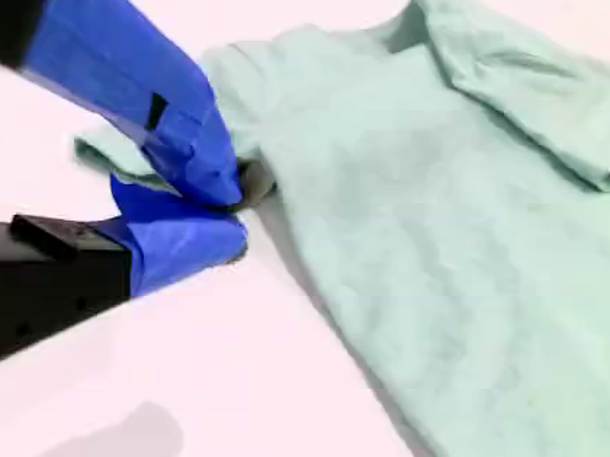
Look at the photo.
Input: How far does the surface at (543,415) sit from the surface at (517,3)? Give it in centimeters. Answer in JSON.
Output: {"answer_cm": 30.7}
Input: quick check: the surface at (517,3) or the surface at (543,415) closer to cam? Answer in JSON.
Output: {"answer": "surface at (543,415)"}
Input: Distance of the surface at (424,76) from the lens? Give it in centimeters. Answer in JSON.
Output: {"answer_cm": 27.1}
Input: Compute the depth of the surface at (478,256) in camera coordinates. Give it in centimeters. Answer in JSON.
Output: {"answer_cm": 18.8}
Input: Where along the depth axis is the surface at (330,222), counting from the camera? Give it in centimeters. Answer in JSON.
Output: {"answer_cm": 19.8}
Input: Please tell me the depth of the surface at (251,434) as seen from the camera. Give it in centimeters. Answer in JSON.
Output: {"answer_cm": 13.9}
